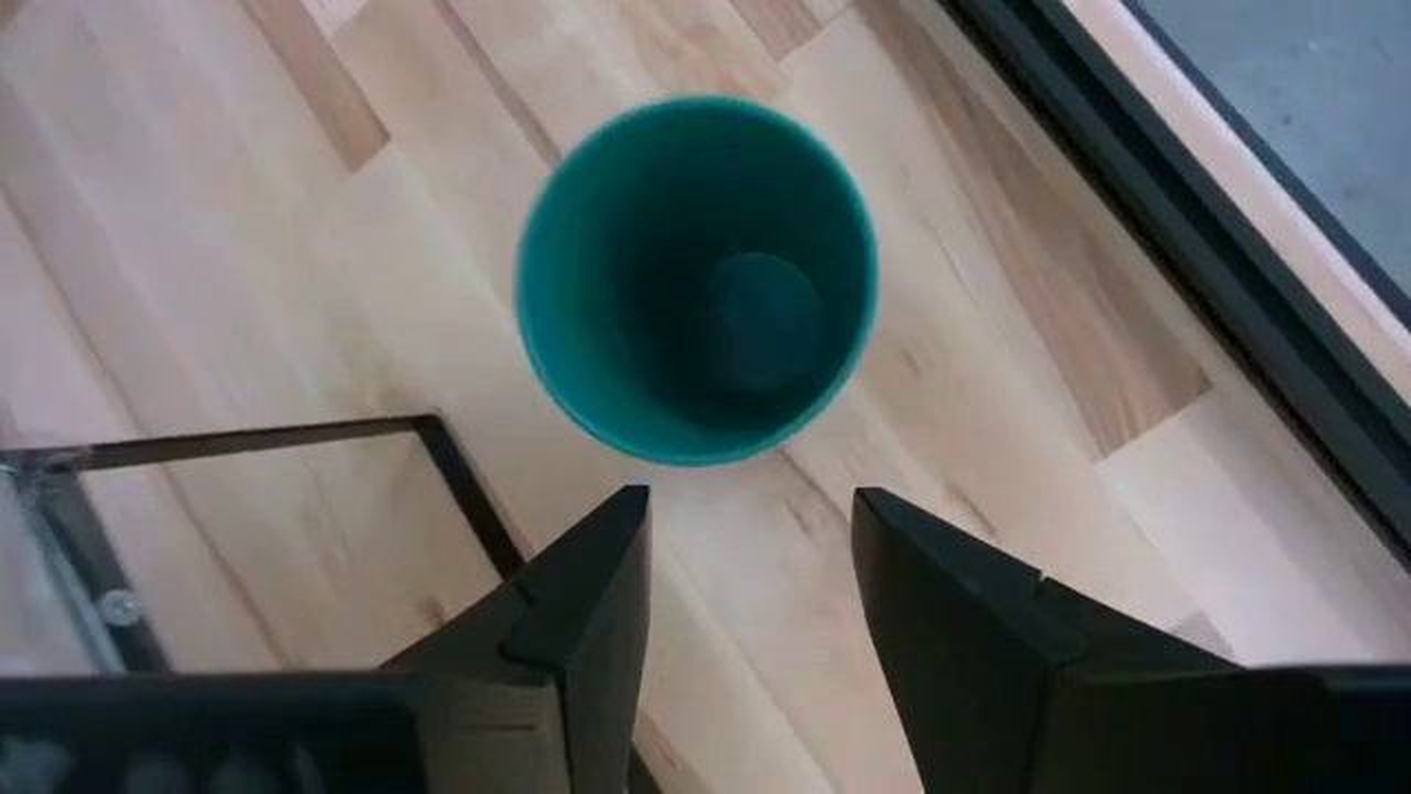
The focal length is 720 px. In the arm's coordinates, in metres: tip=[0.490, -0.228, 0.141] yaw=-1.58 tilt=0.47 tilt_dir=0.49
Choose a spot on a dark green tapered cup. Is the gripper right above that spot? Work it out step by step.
Dark green tapered cup: pixel (697, 287)
Going straight down, the gripper lands at: (830, 468)
Offset right in the image ~ -0.046 m
Offset up in the image ~ 0.062 m
Image right, in the arm's axes = (cos(yaw), sin(yaw)) = (cos(-1.58), sin(-1.58)) = (-0.009, -1.000)
Image up, in the arm's axes = (-sin(yaw), cos(yaw)) = (1.000, -0.009)
Move = offset right * image right + offset up * image up = -0.046 * (-0.009, -1.000) + 0.062 * (1.000, -0.009) = (0.062, 0.045) m
Target = tip + move = (0.490, -0.228) + (0.062, 0.045) = (0.552, -0.183) m
Distance to move = sqrt(0.062**2 + 0.045**2) = 0.077 m
Lined up (within 0.02 m)? 0.077 >= 0.02, so no
